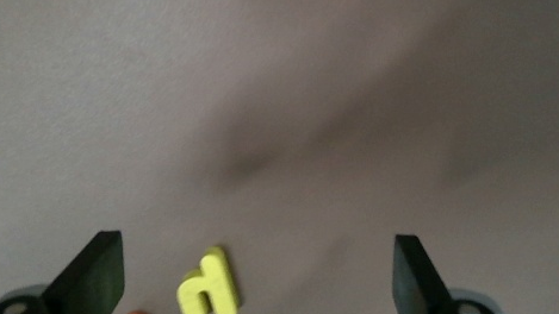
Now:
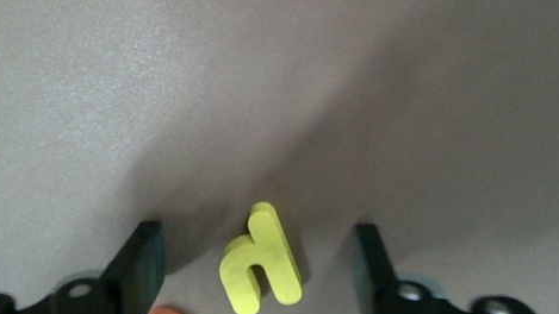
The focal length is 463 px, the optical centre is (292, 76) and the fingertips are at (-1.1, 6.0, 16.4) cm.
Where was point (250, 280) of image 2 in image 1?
[200, 301]
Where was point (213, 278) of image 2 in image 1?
[174, 296]
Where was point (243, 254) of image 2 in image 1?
[195, 283]
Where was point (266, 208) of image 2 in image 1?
[216, 252]
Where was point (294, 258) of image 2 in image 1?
[235, 289]
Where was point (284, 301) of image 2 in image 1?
out of view
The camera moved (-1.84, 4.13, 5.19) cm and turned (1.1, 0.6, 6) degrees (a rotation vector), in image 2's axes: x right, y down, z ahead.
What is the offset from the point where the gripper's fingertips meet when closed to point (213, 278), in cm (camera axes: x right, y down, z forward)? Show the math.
Match in image 1: (174, 296)
Lens distortion: small
Corrected for the turn = (174, 296) rotated by (-1.1, -0.6, -6) degrees = (192, 319)
Parallax in y = 319 - 278 = 41 px
Pixels from centre = 319 - 76 = 243 px
Depth = (focal length × move down - pixels from centre × move ahead) / parallax = (463 × 4.13 - 243 × 5.19) / 41 = (1912.19 - 1261.17) / 41 = 651.02 / 41 = 15.9 cm
Right of the camera = (x - centre x) × depth / focal length = (213 - 292) × 15.9 / 463 = -2.7 cm
Down from the camera = (y - centre y) × depth / focal length = (278 - 76) × 15.9 / 463 = 6.9 cm
From the fingertips = (right, down, depth) - fingertips = (-2.7, 6.9, 15.9) - (-1.1, 6.0, 16.4) = (-1.6, 0.9, -0.5) cm
Between the fingers? yes
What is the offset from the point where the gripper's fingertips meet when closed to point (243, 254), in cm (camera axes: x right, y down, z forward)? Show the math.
Match in image 1: (195, 283)
Lens distortion: small
Corrected for the turn = (195, 283) rotated by (-1.1, -0.6, -6) degrees = (212, 304)
Parallax in y = 304 - 254 = 50 px
Pixels from centre = 304 - 76 = 228 px
Depth = (focal length × move down - pixels from centre × move ahead) / parallax = (463 × 4.13 - 228 × 5.19) / 50 = (1912.19 - 1183.32) / 50 = 728.87 / 50 = 14.6 cm
Right of the camera = (x - centre x) × depth / focal length = (243 - 292) × 14.6 / 463 = -1.5 cm
Down from the camera = (y - centre y) × depth / focal length = (254 - 76) × 14.6 / 463 = 5.6 cm
From the fingertips = (right, down, depth) - fingertips = (-1.5, 5.6, 14.6) - (-1.1, 6.0, 16.4) = (-0.4, -0.4, -1.8) cm
Between the fingers? yes
